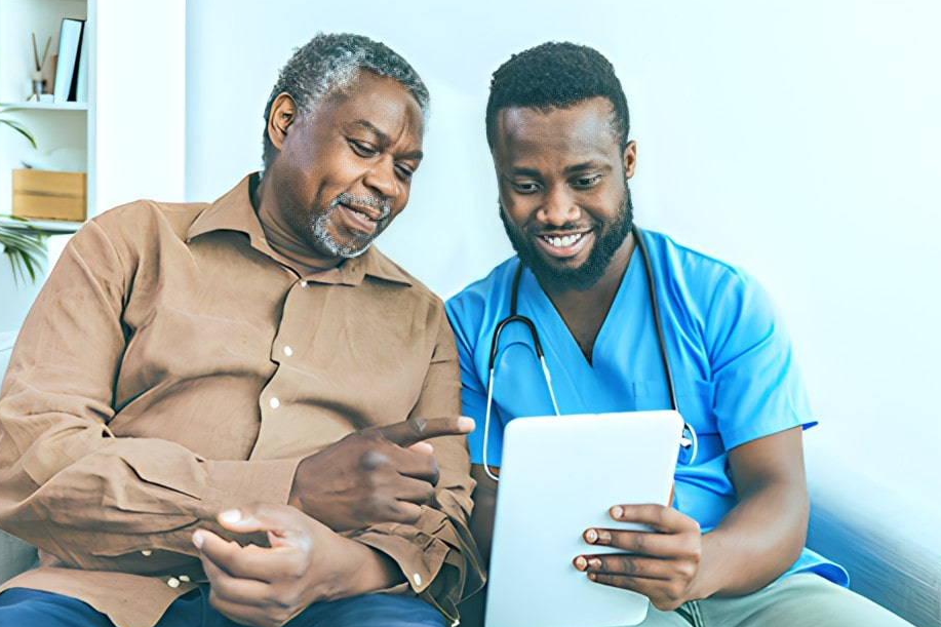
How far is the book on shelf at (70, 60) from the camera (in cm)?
295.3
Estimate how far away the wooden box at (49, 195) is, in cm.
298.0
